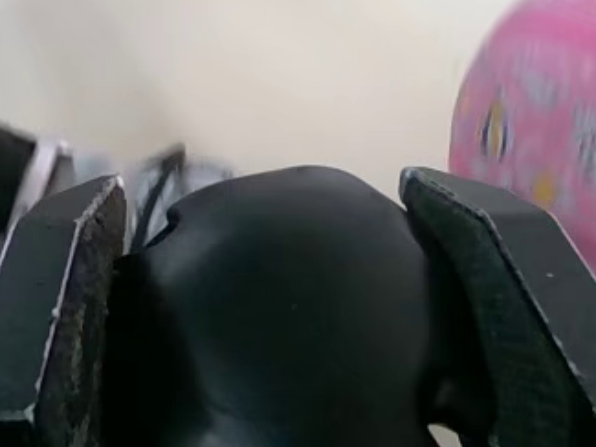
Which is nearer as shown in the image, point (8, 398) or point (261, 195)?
point (8, 398)

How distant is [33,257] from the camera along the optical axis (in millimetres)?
71

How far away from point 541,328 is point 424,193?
0.028m

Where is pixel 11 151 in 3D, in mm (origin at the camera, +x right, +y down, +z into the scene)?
(-128, -32, 306)

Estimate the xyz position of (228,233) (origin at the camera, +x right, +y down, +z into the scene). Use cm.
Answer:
(-0.8, 0.1, 8.1)

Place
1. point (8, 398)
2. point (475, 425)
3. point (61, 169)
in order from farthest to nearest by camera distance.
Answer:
point (61, 169) → point (475, 425) → point (8, 398)

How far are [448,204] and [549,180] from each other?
0.638 feet

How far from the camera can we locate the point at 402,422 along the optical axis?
7.2 centimetres

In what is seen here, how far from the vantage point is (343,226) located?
0.082m

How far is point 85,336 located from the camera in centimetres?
7.3

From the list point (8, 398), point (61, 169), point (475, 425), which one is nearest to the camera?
point (8, 398)

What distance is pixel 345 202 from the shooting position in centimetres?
8.6

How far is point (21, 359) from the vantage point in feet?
0.198

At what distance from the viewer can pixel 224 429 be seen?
0.232ft

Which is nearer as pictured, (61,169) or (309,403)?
(309,403)

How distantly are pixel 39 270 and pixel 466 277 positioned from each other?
46 millimetres

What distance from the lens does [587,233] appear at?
0.263 metres

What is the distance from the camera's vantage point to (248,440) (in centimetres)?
7.0

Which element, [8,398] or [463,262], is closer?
[8,398]

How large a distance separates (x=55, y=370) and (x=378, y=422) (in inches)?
1.21

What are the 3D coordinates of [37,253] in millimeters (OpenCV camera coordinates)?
(-27, 3, 71)
